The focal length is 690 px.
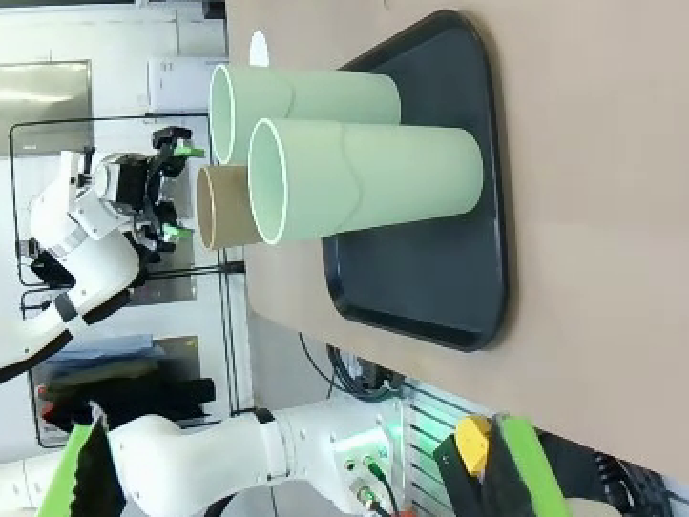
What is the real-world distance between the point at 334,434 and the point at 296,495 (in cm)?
331.0

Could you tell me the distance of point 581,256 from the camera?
1.364 ft

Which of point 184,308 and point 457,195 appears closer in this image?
point 457,195

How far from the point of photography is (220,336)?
4295 millimetres

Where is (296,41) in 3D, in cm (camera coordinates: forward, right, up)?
(83.8, -5.8, 27.2)

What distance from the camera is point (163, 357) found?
4141 millimetres

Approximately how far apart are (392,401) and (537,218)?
1.913ft

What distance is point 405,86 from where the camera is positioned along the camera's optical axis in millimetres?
594

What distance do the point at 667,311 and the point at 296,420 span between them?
2.361 ft

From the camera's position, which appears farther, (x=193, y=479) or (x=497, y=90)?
(x=193, y=479)

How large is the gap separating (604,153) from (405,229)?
255mm

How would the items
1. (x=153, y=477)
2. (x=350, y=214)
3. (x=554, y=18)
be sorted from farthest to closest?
(x=153, y=477), (x=350, y=214), (x=554, y=18)

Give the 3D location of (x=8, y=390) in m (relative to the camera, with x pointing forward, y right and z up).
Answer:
(3.908, -2.072, -0.832)

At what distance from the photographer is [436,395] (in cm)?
88.4

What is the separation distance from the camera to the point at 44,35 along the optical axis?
12.814ft

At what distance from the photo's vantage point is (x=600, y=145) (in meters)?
0.391

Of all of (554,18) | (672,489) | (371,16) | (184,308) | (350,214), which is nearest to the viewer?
(554,18)

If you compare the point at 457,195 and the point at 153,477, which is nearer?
the point at 457,195

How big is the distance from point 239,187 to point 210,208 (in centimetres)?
3.5

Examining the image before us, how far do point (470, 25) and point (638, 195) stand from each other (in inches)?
7.44

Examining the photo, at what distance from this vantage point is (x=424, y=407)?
3.050 feet

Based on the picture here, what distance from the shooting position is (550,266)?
0.445 metres

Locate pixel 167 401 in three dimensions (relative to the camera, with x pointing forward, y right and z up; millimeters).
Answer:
(4062, -1070, -876)
